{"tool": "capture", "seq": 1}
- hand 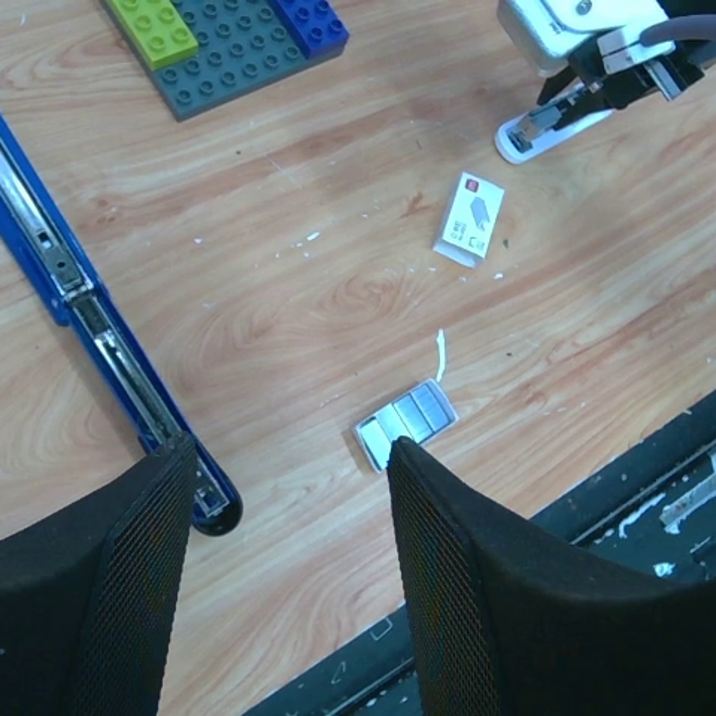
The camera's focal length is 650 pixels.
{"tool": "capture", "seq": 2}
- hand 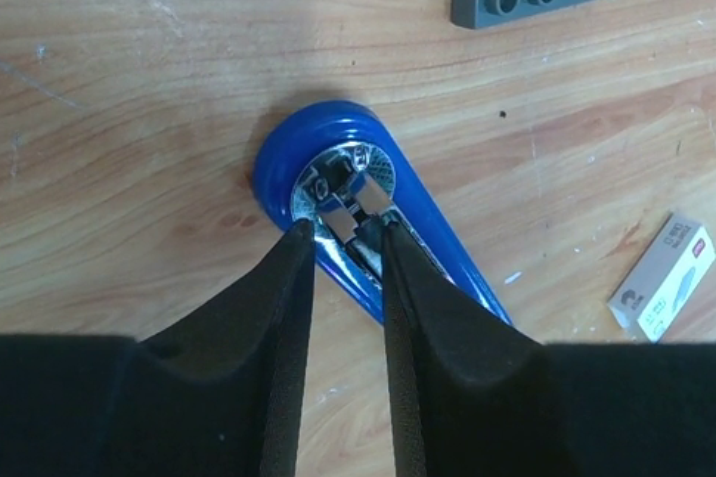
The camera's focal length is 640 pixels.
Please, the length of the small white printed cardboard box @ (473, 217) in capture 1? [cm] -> 5.9
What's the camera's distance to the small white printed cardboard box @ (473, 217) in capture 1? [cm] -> 40.6
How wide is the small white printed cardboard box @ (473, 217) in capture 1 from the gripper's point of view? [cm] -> 3.3
